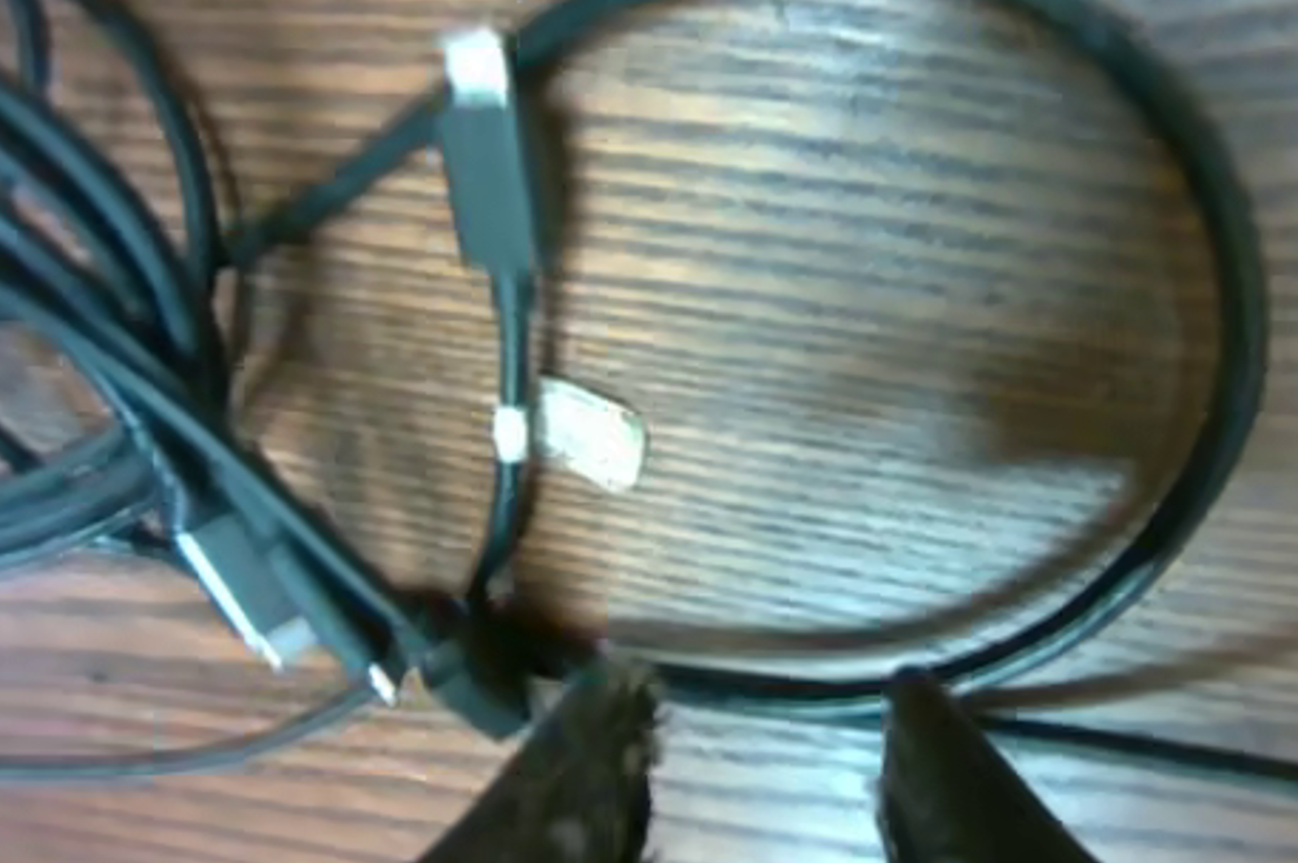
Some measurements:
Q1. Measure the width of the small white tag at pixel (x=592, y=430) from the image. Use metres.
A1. Around 0.017 metres across.

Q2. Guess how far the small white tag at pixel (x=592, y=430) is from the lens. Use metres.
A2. The camera is 0.133 metres from the small white tag at pixel (x=592, y=430).

